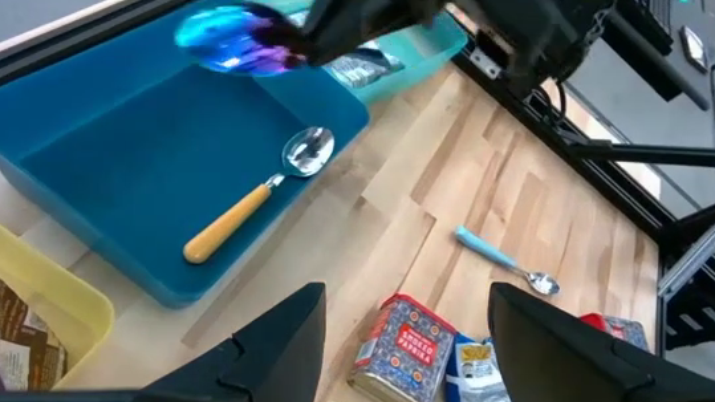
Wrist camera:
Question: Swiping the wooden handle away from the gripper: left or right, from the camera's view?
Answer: Left.

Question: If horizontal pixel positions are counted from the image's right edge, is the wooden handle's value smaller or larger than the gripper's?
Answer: Larger.

